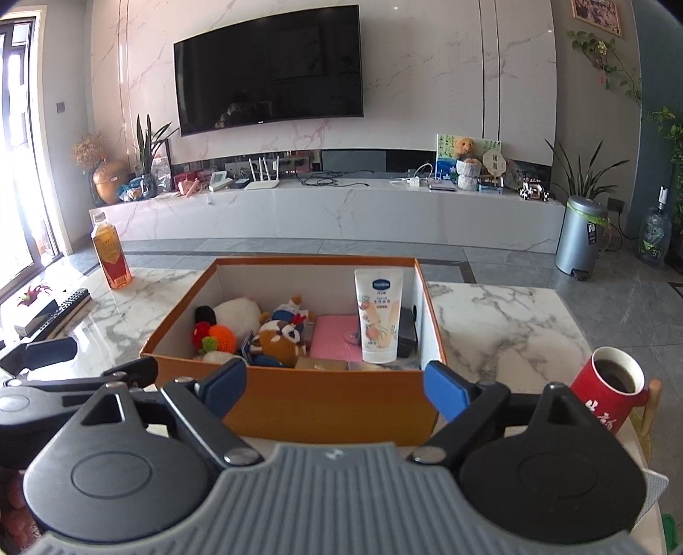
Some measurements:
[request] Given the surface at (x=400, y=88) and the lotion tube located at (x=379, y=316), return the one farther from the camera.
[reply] As for the surface at (x=400, y=88) and the lotion tube located at (x=379, y=316), the farther away is the surface at (x=400, y=88).
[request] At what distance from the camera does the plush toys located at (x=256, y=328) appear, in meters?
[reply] Along the camera's viewing axis, the plush toys located at (x=256, y=328) is 0.406 meters out.
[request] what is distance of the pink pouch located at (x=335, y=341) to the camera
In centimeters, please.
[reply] The estimated depth of the pink pouch located at (x=335, y=341) from the camera is 43.3 centimeters.
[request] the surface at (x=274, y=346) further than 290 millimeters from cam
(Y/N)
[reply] Y
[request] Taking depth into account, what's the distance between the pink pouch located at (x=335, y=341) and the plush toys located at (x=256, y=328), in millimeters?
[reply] The actual distance between the pink pouch located at (x=335, y=341) and the plush toys located at (x=256, y=328) is close to 108 millimeters.
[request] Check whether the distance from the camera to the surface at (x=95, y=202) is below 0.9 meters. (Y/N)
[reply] N
